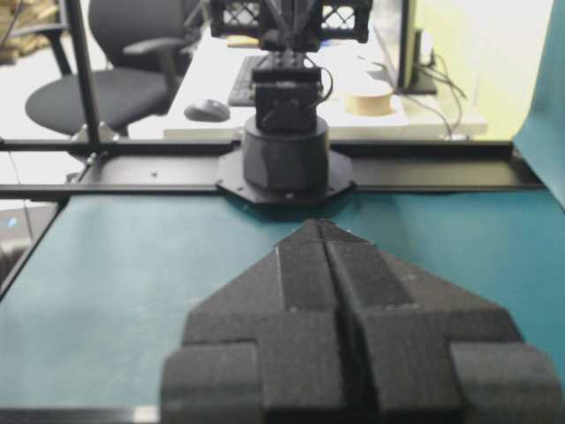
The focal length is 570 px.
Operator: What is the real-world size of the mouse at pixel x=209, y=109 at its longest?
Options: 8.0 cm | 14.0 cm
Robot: 8.0 cm
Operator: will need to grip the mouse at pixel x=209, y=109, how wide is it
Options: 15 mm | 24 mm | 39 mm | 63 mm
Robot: 39 mm
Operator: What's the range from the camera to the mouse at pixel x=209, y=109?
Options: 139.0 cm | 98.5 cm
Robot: 98.5 cm
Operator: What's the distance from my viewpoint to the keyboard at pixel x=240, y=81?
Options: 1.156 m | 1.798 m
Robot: 1.156 m
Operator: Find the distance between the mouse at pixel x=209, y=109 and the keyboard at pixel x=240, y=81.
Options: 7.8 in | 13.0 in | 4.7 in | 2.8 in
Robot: 7.8 in
